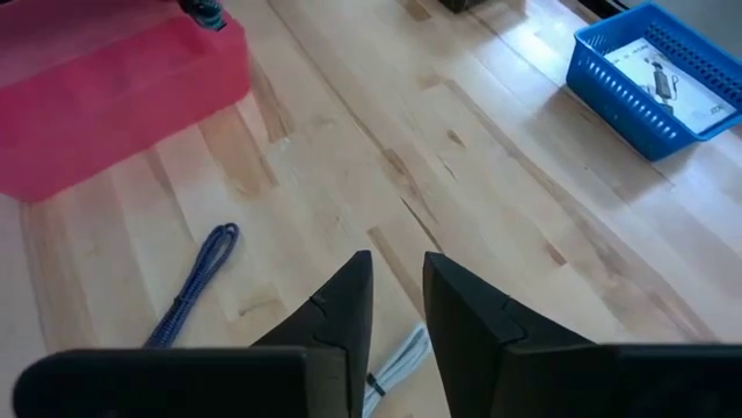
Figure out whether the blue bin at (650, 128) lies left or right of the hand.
Right
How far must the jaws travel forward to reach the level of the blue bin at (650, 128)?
25.4 centimetres
